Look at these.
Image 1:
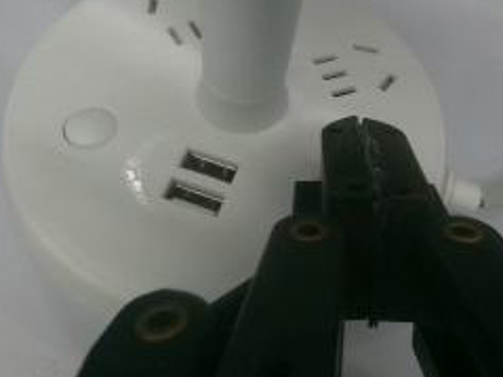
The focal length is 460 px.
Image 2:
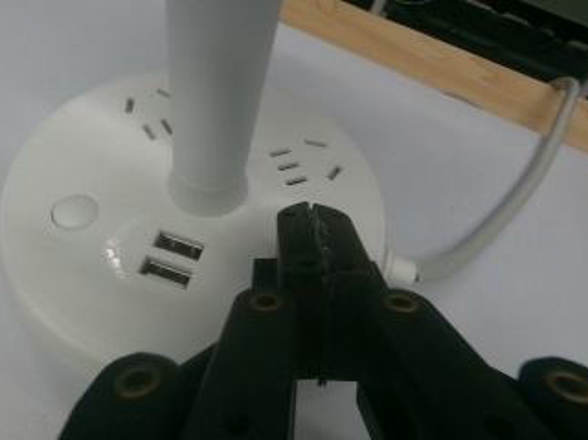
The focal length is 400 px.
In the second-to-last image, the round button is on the left.
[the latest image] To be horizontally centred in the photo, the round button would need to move right.
